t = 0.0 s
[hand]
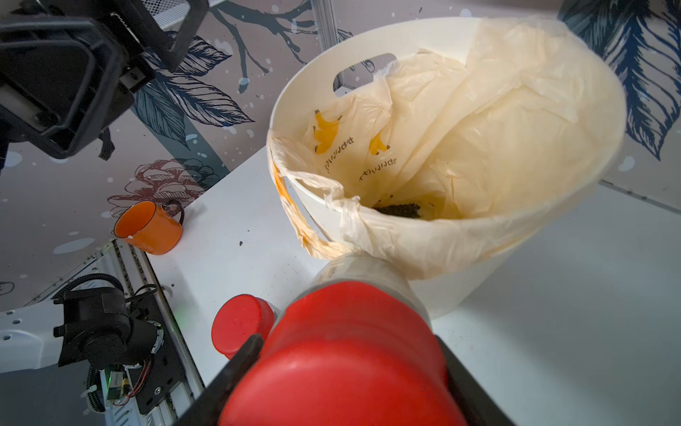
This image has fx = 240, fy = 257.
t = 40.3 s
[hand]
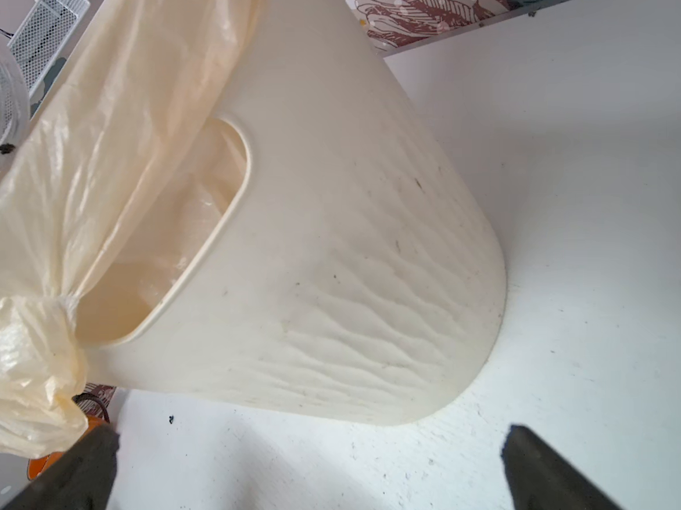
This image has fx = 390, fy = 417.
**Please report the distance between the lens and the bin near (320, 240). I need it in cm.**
15.8cm.

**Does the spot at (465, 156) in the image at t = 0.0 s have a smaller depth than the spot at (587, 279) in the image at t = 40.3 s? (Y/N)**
N.

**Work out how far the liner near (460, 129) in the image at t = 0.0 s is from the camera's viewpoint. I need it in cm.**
34.4cm.

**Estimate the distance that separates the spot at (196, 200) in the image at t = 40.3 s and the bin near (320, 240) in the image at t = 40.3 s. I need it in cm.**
5.2cm.

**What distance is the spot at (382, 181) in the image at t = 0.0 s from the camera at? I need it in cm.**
44.3cm.

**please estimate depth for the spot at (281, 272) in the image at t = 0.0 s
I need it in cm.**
46.4cm.

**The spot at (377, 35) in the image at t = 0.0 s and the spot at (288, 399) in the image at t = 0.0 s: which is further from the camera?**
The spot at (377, 35) in the image at t = 0.0 s.

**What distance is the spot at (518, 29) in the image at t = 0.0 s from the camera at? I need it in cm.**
24.3cm.

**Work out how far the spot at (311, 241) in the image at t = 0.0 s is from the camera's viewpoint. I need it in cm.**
19.7cm.

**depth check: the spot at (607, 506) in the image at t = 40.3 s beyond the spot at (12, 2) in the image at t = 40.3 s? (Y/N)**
N.

